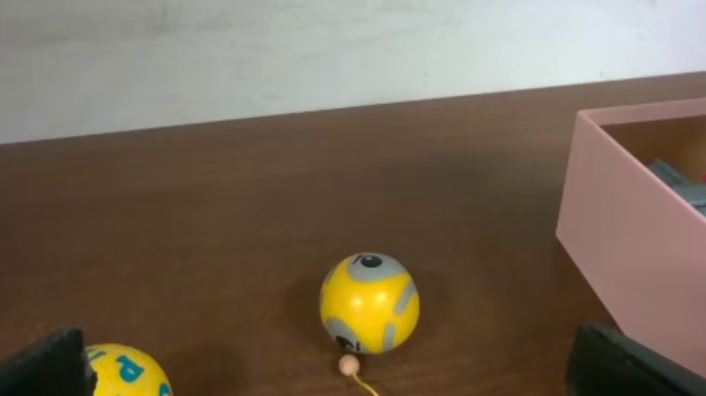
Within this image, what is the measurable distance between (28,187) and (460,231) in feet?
1.433

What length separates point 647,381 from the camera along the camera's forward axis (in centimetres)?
7.6

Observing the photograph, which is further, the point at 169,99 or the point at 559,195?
the point at 169,99

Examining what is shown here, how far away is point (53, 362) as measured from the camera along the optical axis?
0.083 m

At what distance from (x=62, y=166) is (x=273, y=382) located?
39.9 centimetres

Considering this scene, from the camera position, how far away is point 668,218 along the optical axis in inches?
9.98

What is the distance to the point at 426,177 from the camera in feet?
1.538

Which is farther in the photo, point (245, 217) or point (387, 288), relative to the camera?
point (245, 217)

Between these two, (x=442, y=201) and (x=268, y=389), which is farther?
(x=442, y=201)

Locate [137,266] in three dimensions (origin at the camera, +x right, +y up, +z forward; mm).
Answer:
(-169, -54, 388)

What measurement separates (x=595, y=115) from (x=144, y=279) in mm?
335

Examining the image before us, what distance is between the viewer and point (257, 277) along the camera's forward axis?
1.208 feet

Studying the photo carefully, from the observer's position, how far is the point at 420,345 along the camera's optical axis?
0.307 meters

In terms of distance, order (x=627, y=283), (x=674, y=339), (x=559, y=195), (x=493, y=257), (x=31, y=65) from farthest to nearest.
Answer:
(x=31, y=65) > (x=559, y=195) > (x=493, y=257) > (x=627, y=283) > (x=674, y=339)

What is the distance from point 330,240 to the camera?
400mm

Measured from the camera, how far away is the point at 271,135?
56.8 cm

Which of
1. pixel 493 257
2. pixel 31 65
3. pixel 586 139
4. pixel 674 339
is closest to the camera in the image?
pixel 674 339

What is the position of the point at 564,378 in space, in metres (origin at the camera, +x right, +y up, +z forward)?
(0.115, -0.099, 0.283)

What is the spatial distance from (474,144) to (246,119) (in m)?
0.276

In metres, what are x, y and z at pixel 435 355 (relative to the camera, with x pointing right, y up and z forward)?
(0.048, -0.092, 0.301)

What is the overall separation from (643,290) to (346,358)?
0.551 ft

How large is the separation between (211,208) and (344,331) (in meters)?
0.225

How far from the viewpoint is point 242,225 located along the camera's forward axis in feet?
1.392
